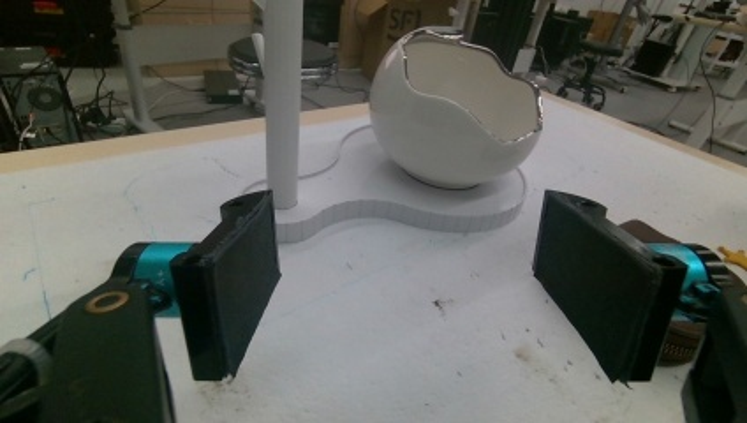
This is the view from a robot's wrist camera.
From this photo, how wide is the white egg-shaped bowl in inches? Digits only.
4.9

